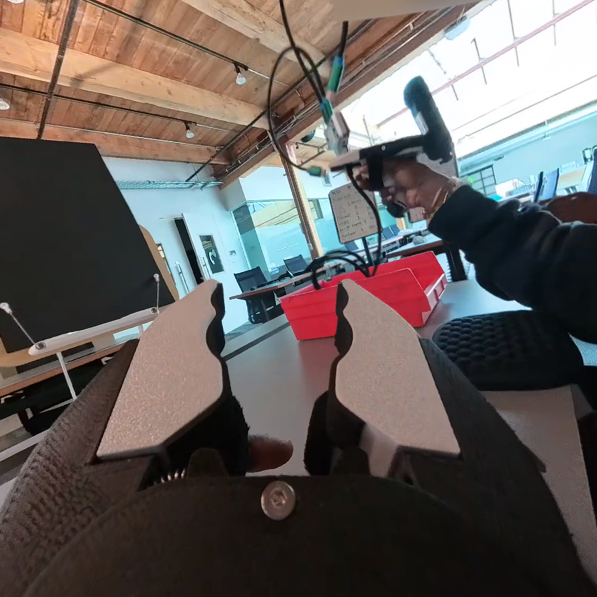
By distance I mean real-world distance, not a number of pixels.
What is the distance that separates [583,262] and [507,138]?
21.474 feet

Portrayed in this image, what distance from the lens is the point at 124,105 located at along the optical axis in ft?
11.707

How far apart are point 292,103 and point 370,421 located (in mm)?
5581

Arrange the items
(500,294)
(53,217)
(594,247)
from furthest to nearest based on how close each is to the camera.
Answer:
(53,217) → (500,294) → (594,247)

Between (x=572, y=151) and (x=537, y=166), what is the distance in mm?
429

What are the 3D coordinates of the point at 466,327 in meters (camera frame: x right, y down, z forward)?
(0.213, 0.039, 0.383)

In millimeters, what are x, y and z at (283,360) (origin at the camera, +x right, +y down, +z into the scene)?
(-31, 119, 536)

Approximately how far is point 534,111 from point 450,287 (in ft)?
20.445

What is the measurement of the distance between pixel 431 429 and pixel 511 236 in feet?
1.272

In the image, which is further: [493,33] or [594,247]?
[493,33]

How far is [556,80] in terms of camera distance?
15.009ft

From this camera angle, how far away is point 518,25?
428.1 centimetres

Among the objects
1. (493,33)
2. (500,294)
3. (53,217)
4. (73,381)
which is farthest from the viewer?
(493,33)

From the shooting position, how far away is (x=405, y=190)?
1.528 ft

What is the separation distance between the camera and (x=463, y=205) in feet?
1.314

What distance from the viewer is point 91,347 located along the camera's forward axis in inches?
76.46

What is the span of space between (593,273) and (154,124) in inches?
204.44

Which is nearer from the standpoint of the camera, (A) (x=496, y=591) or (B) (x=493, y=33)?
(A) (x=496, y=591)

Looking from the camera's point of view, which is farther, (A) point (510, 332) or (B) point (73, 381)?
(B) point (73, 381)

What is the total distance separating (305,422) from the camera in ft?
0.991

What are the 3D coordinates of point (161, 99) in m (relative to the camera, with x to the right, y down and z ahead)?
(-1.616, -2.309, 3.289)

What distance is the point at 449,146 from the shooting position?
1.487 ft

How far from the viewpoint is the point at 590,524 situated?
0.145 metres
